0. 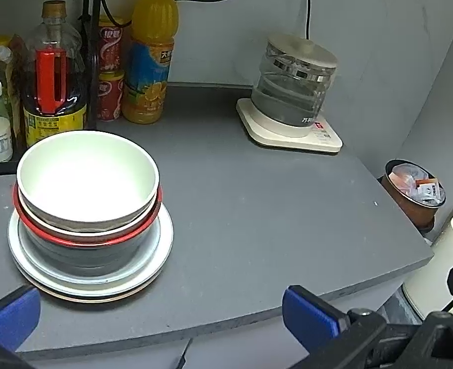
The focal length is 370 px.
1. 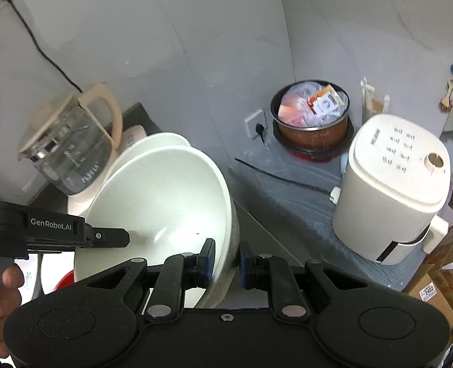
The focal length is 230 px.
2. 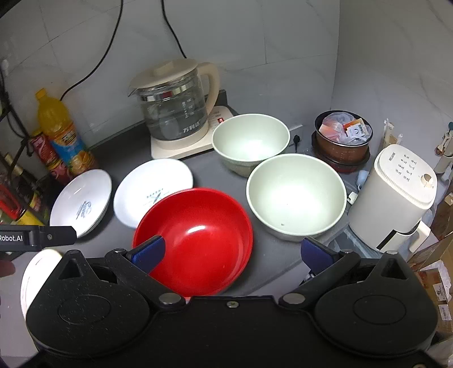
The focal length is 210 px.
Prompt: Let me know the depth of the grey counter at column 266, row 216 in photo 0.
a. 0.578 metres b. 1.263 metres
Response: a

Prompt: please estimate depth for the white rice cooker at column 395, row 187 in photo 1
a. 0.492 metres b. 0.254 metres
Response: b

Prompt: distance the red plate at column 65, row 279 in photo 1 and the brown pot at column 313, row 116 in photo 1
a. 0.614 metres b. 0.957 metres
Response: a

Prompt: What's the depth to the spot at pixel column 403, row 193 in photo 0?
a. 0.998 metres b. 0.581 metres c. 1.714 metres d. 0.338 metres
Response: a

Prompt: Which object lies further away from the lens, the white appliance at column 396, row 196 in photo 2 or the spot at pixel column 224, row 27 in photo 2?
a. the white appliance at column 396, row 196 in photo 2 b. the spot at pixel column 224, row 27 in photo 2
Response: b

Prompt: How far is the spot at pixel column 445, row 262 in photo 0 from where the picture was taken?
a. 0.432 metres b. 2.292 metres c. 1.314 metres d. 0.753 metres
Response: d

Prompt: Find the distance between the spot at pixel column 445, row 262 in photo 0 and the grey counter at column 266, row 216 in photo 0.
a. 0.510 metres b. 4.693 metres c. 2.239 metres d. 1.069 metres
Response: a

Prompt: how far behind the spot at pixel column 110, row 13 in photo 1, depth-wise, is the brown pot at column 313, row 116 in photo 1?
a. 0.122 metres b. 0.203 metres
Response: b

